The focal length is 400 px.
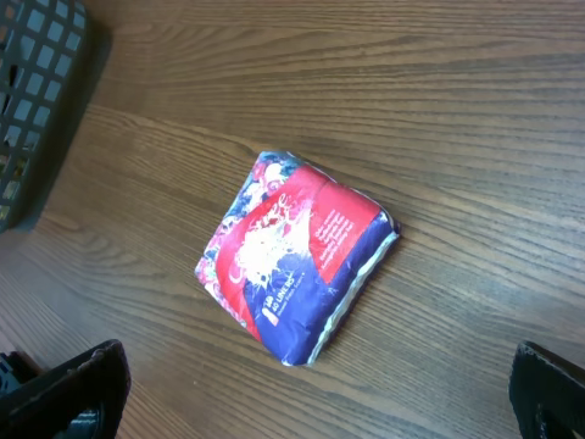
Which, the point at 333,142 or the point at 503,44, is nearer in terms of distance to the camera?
the point at 503,44

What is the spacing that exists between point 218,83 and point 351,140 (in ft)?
0.61

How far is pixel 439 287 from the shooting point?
0.28 meters

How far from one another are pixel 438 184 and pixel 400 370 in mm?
142

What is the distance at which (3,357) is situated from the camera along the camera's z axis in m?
0.55

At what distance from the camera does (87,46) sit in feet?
1.79

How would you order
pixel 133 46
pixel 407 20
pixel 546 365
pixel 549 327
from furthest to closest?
1. pixel 133 46
2. pixel 407 20
3. pixel 549 327
4. pixel 546 365

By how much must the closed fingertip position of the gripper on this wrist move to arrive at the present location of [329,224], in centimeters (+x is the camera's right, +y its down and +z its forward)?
(2.1, -3.1, 18.3)

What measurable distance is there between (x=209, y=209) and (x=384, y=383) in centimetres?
24.3

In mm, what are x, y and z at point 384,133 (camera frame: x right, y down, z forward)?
(78, -72, 327)

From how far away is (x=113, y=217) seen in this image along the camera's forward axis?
510 mm

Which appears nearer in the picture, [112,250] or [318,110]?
[318,110]

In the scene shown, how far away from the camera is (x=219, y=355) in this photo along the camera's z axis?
15.13 inches

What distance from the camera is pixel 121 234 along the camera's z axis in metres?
0.49

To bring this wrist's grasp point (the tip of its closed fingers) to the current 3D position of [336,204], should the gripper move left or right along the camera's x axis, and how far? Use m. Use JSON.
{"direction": "right", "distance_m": 0.026}

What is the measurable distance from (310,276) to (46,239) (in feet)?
1.57

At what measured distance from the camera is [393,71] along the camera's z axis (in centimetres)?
33.1

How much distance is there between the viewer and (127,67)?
546 mm

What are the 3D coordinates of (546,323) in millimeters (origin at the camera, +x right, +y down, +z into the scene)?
(164, 67, 244)

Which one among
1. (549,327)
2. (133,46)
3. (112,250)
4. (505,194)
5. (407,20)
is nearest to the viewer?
(549,327)

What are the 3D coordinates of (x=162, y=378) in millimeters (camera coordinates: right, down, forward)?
(-135, 166, 421)

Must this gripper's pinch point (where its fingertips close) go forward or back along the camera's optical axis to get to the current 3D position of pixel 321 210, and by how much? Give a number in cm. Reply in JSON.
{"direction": "forward", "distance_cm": 18.8}

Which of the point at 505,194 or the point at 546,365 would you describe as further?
the point at 505,194

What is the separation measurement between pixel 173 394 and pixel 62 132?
0.40 m

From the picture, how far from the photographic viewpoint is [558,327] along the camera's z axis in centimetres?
24.0

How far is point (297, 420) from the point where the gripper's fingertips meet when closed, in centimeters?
27.0

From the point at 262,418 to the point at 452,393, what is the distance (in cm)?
16.8
